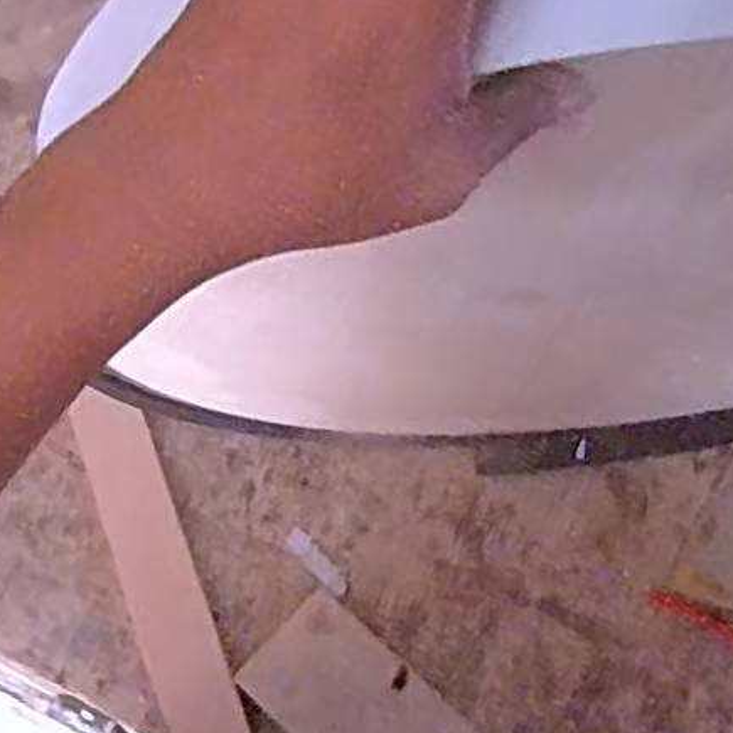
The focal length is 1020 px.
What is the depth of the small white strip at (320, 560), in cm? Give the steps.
Edges: (289, 532), (345, 595)
Physical size ≈ 5.9 cm
Apparent size = √((345 − 289)² + (595 − 532)²) = 84 px
Distance = focal length × physical size ÷ apparent size = 1020 × 5.9 ÷ 84 = 71.6 cm
